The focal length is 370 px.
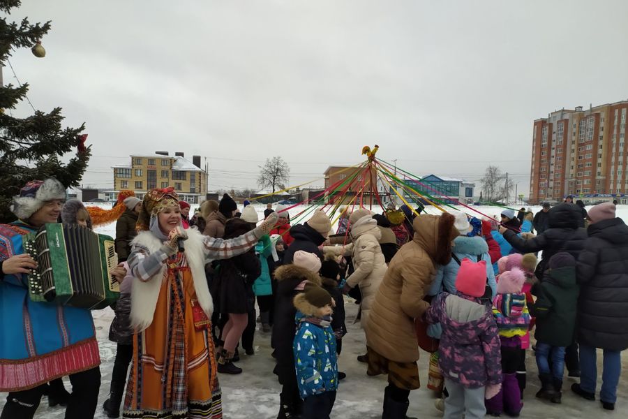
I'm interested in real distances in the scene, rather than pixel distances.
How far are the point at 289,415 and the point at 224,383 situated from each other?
1018 mm

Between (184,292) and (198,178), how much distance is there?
192 feet

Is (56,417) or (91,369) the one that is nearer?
(91,369)

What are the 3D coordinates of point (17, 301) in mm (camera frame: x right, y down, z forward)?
(-1690, 523, 2086)

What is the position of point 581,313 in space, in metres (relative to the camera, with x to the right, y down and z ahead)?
(2.54, 0.98, 3.47)

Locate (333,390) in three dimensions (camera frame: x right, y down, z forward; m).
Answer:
(0.14, 1.29, 2.60)

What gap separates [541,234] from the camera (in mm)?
4000

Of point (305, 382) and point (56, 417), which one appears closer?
point (305, 382)

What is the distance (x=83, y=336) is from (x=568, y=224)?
4.40 m

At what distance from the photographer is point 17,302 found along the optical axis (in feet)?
6.84

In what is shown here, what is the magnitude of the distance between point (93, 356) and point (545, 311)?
3.72 meters

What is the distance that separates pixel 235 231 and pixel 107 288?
1589 millimetres

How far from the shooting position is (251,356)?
441 cm

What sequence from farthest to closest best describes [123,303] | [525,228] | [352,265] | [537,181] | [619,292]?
[537,181]
[525,228]
[352,265]
[619,292]
[123,303]

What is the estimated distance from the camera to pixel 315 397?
2504 mm

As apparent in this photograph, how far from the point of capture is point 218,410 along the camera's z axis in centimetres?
244

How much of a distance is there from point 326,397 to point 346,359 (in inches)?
74.6

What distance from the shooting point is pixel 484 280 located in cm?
259

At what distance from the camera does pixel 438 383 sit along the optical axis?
3.36 meters

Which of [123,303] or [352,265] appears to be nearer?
[123,303]

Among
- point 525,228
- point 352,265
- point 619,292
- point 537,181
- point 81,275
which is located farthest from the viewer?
point 537,181

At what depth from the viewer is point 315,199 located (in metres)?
5.59

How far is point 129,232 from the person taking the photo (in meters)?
5.01
